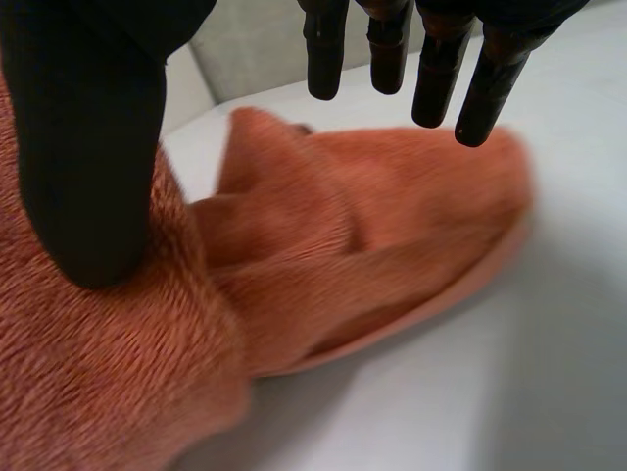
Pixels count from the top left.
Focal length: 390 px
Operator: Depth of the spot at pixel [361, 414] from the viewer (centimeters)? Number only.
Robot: 15.3
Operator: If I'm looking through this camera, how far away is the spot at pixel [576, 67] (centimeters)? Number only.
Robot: 33.2
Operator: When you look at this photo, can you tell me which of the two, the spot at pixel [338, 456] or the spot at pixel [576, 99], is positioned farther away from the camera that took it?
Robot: spot at pixel [576, 99]
